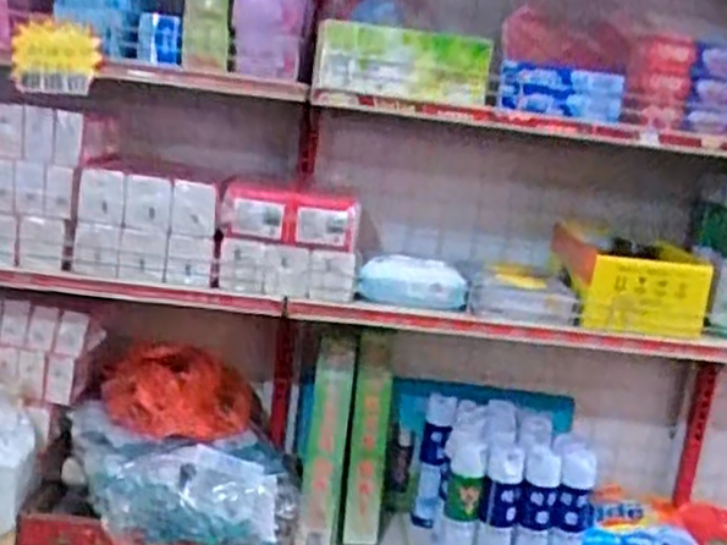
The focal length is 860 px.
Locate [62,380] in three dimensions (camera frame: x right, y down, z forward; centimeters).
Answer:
(-55.8, 20.1, 162.9)

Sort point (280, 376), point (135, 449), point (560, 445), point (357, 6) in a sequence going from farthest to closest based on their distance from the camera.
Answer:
1. point (280, 376)
2. point (560, 445)
3. point (135, 449)
4. point (357, 6)

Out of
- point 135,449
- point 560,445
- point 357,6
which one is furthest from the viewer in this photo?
point 560,445

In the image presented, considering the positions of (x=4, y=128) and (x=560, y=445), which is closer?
(x=4, y=128)

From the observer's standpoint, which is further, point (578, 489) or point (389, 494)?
point (389, 494)

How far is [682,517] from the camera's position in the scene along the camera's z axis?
5.935 feet

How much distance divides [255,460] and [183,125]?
2.067 feet

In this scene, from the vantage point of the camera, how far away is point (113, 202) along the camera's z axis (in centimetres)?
140.1

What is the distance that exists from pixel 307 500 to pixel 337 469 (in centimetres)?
9.7

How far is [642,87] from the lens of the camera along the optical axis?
4.595 feet

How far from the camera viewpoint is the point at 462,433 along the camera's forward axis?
5.377 ft

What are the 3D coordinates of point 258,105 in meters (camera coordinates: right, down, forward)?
(-0.168, -0.267, 1.393)

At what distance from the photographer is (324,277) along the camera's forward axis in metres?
1.47

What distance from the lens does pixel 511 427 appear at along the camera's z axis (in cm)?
166.1

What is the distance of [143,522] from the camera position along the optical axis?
4.610 ft

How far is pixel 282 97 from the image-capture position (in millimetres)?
1348

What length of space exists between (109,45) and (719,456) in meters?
1.49

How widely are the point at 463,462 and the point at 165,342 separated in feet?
1.95

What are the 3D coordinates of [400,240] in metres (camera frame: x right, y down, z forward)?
(0.080, -0.070, 1.869)

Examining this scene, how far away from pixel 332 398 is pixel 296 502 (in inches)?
8.47

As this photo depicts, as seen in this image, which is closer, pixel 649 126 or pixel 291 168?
pixel 649 126

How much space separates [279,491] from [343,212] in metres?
0.50

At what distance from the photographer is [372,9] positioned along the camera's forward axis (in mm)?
1348
